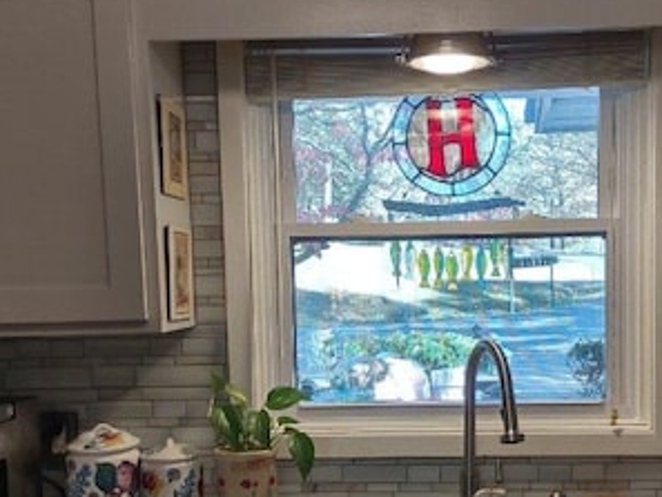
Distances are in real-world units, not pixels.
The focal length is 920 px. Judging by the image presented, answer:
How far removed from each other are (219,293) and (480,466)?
75cm

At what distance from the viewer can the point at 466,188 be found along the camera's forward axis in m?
2.25

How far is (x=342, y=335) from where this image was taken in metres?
2.28

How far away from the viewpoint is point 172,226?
211 cm

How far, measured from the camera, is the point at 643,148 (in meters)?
2.16

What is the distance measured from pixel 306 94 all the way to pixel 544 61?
563 millimetres

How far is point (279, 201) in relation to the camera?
2304 millimetres

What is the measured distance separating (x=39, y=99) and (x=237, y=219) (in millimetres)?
499

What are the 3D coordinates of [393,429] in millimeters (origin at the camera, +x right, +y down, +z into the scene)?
(152, 438, 2189)

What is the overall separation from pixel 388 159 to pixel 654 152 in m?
0.63

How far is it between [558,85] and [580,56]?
0.08 m

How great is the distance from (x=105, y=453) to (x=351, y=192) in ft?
2.78

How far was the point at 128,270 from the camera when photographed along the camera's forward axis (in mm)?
1958

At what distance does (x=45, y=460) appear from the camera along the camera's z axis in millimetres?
2222

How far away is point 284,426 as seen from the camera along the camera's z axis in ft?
6.88

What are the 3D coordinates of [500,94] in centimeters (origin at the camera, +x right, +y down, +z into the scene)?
(41, -37, 223)

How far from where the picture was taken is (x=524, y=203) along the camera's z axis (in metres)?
2.23

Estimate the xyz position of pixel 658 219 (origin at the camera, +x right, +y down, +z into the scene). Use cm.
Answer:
(76, -7, 209)
